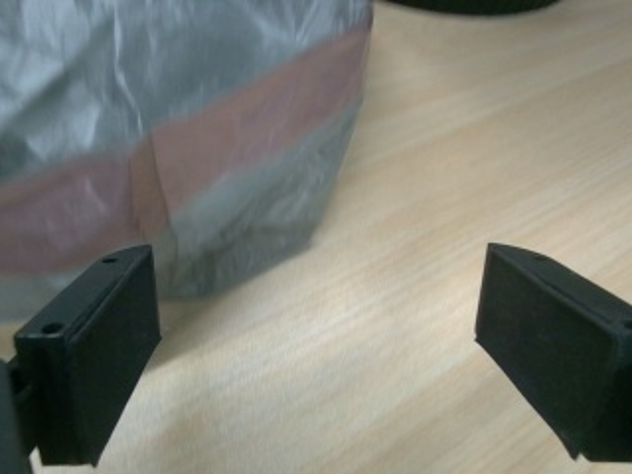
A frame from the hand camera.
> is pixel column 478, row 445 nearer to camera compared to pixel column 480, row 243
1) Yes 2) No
1) Yes
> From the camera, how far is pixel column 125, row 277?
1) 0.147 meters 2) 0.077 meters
2) 0.077 meters
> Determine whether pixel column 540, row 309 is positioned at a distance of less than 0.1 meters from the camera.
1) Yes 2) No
1) Yes
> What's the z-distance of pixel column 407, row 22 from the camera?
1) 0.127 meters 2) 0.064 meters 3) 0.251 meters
3) 0.251 meters
